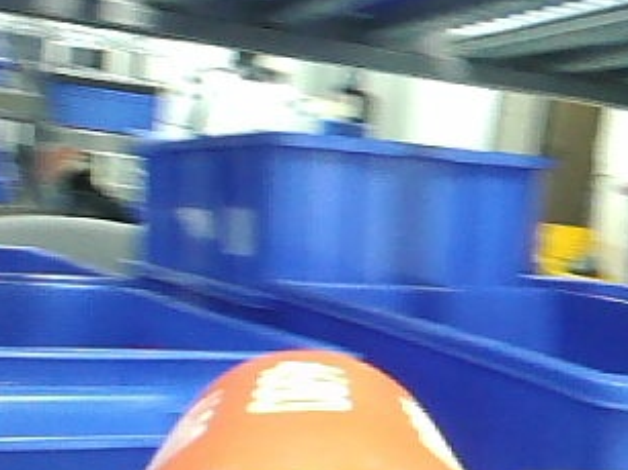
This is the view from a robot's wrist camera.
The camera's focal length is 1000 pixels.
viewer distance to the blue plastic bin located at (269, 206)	99.6 centimetres
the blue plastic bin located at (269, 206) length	47.4 centimetres
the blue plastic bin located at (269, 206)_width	14.9 centimetres
